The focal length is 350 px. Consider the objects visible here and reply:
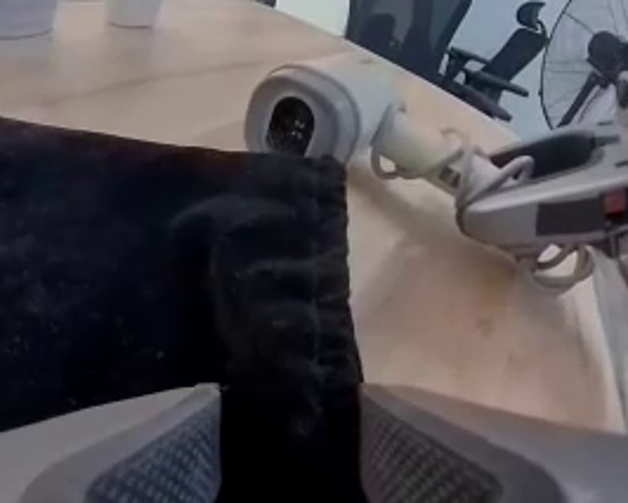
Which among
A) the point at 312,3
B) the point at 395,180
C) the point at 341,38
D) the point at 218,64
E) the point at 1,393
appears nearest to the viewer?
the point at 1,393

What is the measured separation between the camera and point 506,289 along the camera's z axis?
0.22m

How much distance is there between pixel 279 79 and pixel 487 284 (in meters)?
0.18

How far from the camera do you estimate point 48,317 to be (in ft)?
0.34

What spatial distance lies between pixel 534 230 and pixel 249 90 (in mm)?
250

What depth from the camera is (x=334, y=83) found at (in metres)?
0.18

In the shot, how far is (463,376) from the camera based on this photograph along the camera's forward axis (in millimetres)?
162

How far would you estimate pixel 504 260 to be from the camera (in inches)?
9.66

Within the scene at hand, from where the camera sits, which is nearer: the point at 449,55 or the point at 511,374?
the point at 511,374

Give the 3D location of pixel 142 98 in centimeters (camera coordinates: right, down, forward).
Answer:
(-12.5, -11.1, 22.9)

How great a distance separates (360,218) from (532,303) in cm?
13.1

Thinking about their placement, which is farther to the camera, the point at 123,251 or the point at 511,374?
the point at 511,374

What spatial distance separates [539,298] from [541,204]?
0.289 ft

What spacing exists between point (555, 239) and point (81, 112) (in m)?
0.30

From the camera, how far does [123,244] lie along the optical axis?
0.13 m

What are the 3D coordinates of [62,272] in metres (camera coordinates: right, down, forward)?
(-0.093, 0.010, 0.115)

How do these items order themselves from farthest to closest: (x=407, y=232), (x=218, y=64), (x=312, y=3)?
(x=312, y=3) > (x=218, y=64) > (x=407, y=232)

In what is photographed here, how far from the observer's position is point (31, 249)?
0.376ft

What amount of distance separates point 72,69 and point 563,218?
1.155 feet

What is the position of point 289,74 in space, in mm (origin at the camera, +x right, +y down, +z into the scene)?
(-12, -94, 174)

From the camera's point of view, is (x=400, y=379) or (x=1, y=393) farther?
(x=400, y=379)

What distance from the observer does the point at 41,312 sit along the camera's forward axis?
0.10 m

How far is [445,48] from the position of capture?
4.211ft
